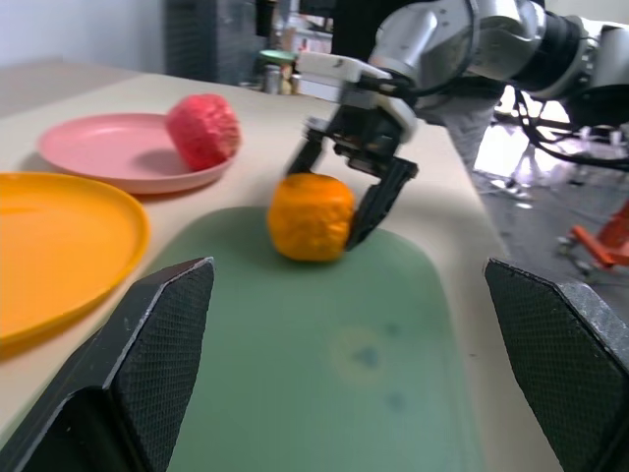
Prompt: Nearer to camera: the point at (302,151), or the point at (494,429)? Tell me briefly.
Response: Looks like the point at (494,429).

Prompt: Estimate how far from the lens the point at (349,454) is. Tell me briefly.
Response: About 17.7 cm from the camera.

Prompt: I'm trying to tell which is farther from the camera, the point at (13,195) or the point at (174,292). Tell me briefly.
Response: The point at (13,195) is further.

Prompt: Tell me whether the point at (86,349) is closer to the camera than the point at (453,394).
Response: yes

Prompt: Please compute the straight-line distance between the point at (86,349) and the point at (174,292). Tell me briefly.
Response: Approximately 1.9 cm.

